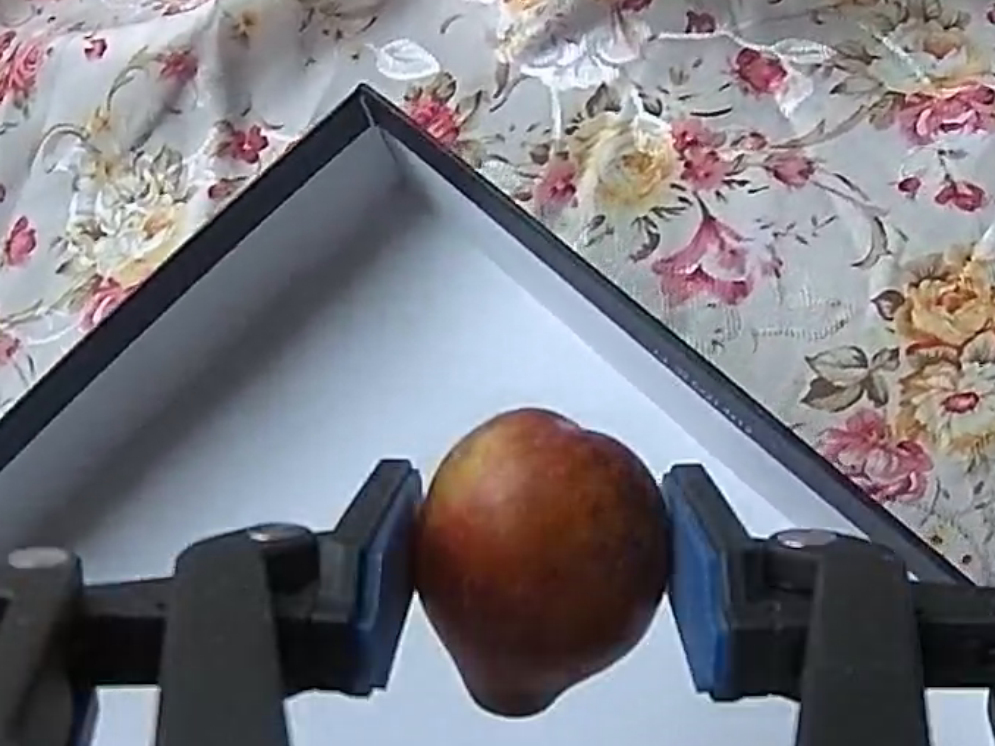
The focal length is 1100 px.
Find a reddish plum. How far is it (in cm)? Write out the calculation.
Position in the image: (539, 560)
Edges: (429, 621), (650, 476)
Apparent size = √((650 - 429)² + (621 - 476)²) = 264 px
Actual size ≈ 3.0 cm
Depth = focal length · actual size / apparent size = 1100 · 3.0 / 264 = 12.5 cm
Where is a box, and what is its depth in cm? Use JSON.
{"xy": [404, 288], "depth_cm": 26.6}
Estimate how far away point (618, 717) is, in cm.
21.1
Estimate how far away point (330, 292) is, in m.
0.268
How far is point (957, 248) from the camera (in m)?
0.253
